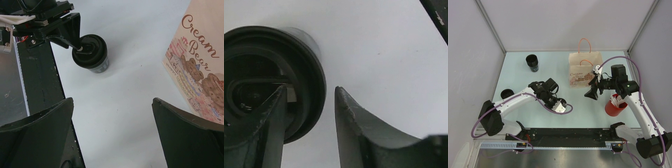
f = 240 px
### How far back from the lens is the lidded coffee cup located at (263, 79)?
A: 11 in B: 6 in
B

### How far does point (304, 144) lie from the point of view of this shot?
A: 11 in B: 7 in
A

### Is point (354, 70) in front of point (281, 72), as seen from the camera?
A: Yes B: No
B

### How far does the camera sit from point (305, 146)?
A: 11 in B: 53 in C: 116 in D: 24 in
A

